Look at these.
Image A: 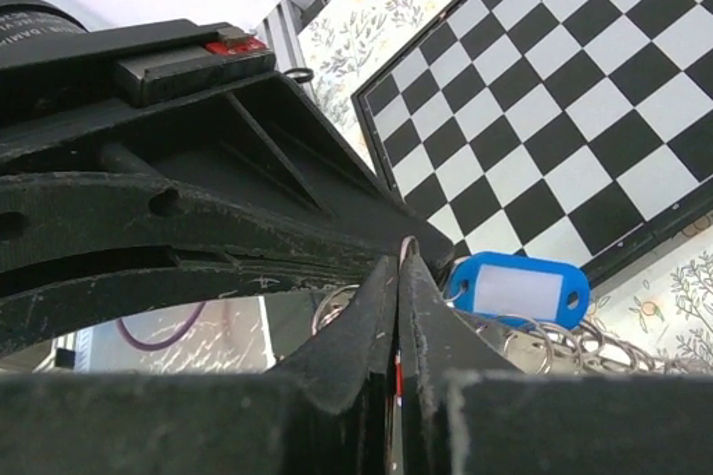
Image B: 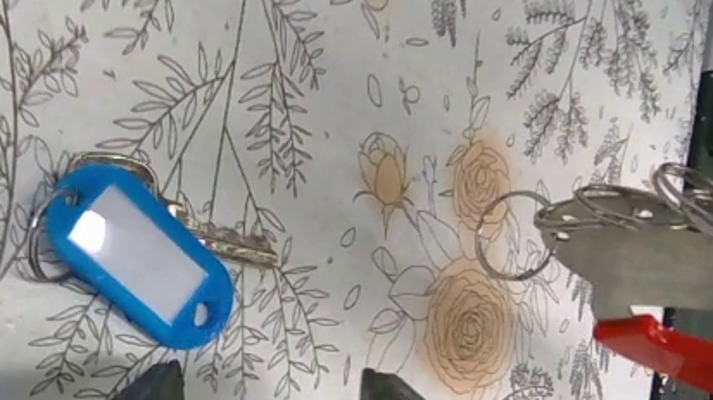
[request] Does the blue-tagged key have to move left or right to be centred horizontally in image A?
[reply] left
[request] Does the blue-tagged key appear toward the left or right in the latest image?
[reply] left
